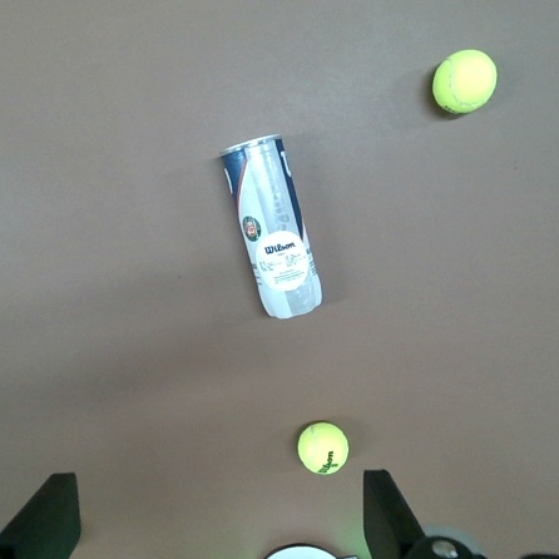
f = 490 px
Input: Which side of the ball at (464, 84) do I nudge, left or right, so it ends up farther from the middle of the image?
Output: Left
Input: What sign is the ball's horizontal offset from centre if rightward counts as positive, positive or negative?
Output: Positive
